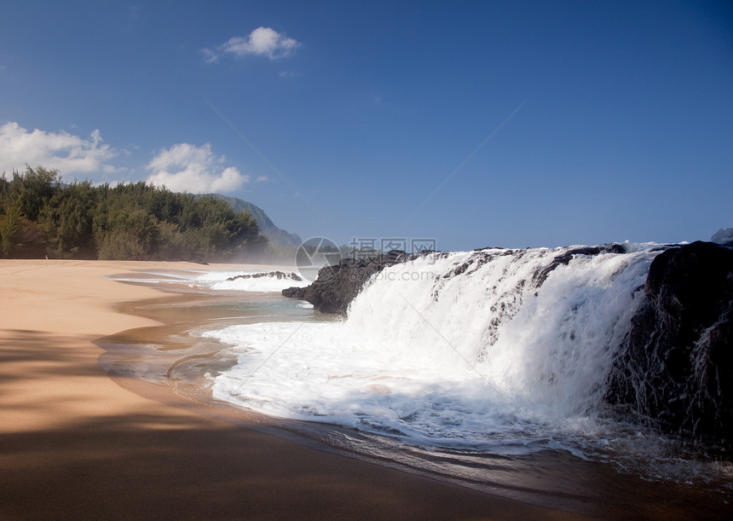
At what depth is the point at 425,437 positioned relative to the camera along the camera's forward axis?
324cm

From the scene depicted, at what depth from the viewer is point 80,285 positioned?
603 inches

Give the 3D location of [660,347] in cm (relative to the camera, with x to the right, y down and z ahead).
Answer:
(250, 74, 346)

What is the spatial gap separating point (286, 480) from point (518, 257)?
5254mm

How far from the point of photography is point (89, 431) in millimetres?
2723

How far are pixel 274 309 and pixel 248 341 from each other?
17.6 ft

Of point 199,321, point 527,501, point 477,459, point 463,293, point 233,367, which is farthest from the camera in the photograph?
point 199,321

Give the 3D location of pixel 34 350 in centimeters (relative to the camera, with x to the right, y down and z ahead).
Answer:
(-406, 110, 496)

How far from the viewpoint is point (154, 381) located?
426cm

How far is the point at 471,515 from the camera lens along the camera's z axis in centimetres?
207

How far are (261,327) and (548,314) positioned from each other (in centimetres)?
595

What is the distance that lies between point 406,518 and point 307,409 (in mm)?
1898

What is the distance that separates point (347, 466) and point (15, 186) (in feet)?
164

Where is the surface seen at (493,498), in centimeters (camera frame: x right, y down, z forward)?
(71, 132, 226)

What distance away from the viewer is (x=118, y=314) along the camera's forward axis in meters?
9.01

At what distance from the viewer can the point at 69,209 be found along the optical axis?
124 ft

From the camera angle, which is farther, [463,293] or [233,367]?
[463,293]

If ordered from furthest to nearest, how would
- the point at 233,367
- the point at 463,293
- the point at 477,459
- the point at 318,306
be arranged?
the point at 318,306, the point at 463,293, the point at 233,367, the point at 477,459

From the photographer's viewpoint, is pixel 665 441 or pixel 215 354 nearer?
pixel 665 441

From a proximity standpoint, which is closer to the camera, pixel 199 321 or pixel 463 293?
pixel 463 293

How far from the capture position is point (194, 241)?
48.7 metres

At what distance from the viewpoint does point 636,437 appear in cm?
323

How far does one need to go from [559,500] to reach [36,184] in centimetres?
4892
